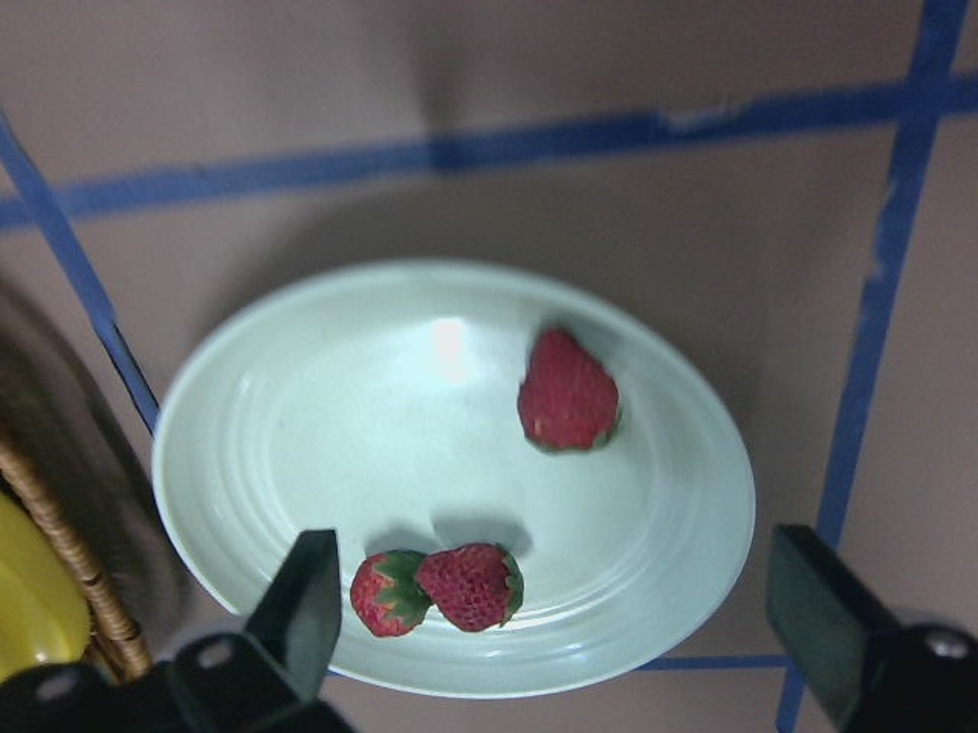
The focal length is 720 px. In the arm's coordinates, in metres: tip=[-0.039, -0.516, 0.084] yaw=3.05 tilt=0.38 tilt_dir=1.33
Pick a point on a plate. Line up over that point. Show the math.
Plate: pixel (347, 405)
Going straight down, the gripper lands at: (554, 411)
Offset right in the picture ≈ -0.066 m
Offset up in the picture ≈ -0.015 m
Picture right, in the arm's axes = (cos(yaw), sin(yaw)) = (cos(3.05), sin(3.05)) = (-0.996, 0.091)
Picture up, in the arm's axes = (-sin(yaw), cos(yaw)) = (-0.091, -0.996)
Move = offset right × picture right + offset up × picture up = -0.066 × (-0.996, 0.091) + (-0.015) × (-0.091, -0.996) = (0.067, 0.009) m
New position = tip + move = (-0.039, -0.516) + (0.067, 0.009) = (0.028, -0.507) m
Length of the move = √(0.067² + 0.009²) = 0.068 m
Lined up already (within 0.02 m)? 0.068 ≥ 0.02, so no
